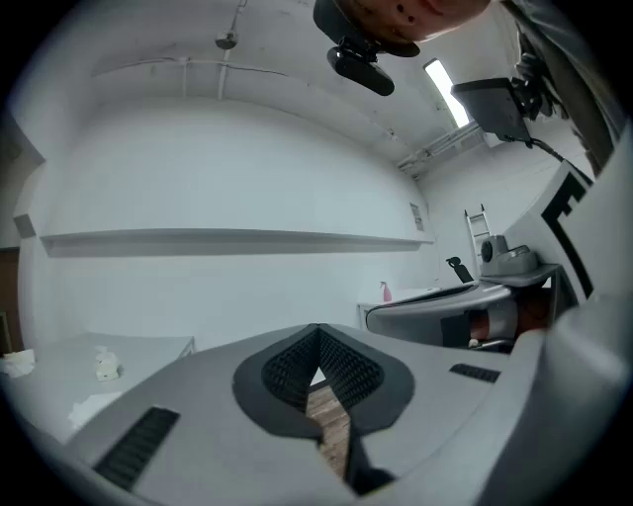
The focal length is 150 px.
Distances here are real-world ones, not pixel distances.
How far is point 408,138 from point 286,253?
2.604 m

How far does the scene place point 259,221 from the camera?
1.078 m

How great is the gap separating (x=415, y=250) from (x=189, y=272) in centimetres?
319.7

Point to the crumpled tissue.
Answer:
[107,367]

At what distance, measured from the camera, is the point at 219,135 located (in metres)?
1.007

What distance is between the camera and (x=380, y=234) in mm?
1748

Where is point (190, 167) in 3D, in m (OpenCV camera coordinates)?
(-0.973, -0.662, 0.862)

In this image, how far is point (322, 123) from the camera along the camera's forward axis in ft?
5.343

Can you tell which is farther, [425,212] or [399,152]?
[425,212]

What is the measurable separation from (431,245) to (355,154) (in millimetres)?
2570

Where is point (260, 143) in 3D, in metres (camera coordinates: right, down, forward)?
(-0.527, -1.043, 1.197)

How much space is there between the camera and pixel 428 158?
218.4cm

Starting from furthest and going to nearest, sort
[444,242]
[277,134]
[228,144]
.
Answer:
[444,242] → [277,134] → [228,144]

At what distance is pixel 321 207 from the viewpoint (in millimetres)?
1394

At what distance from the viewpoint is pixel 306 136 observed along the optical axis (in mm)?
1493

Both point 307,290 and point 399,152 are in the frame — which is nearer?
point 307,290

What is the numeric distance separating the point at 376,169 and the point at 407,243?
1332 millimetres

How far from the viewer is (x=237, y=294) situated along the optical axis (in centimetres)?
104.4
